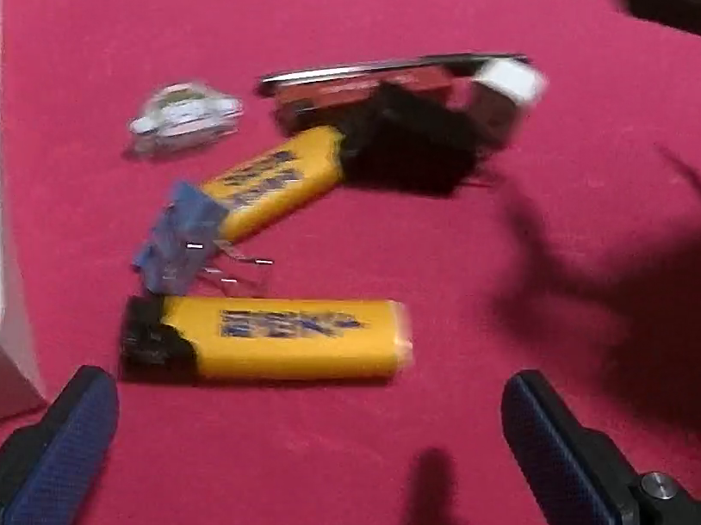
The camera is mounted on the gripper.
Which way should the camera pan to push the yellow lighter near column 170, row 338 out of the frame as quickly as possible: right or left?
Right
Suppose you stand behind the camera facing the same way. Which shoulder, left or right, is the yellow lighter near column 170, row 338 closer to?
Left
